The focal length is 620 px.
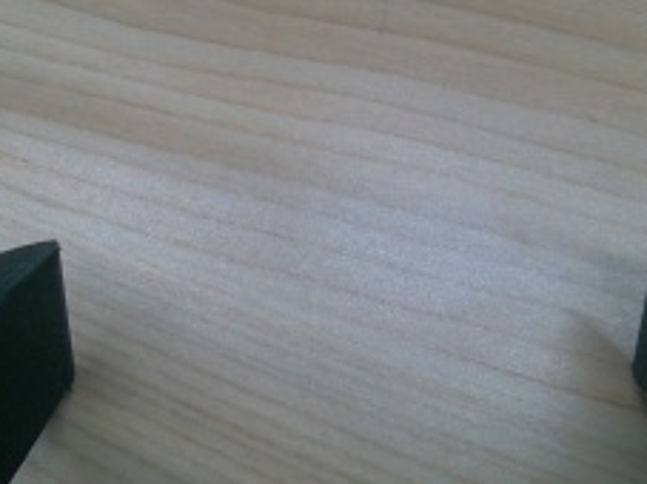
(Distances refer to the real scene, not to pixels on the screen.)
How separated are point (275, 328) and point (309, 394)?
13 millimetres

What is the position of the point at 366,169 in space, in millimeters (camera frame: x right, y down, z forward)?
(9, -15, 131)

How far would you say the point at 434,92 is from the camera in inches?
5.50

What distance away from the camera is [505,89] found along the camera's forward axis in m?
0.14

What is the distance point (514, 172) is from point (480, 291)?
0.093ft

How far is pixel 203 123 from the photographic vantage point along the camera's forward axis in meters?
0.13

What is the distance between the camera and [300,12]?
0.15 meters

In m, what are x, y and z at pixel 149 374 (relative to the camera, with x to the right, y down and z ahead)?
(-0.032, 0.024, 0.111)

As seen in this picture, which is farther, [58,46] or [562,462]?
[58,46]

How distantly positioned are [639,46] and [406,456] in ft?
0.36

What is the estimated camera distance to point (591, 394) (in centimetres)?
11.2

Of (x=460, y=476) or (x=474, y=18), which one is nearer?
(x=460, y=476)

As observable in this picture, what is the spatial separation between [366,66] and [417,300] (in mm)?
57

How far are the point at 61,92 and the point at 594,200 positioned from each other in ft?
0.39

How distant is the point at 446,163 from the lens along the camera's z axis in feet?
0.43

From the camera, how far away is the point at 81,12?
0.15 metres

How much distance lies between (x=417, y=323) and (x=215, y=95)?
0.07 metres

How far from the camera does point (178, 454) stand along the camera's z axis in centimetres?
10.6

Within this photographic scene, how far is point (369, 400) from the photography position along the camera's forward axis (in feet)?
0.36

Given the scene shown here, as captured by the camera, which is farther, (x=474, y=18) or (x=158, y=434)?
(x=474, y=18)

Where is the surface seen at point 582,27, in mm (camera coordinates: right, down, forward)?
(62, -52, 149)
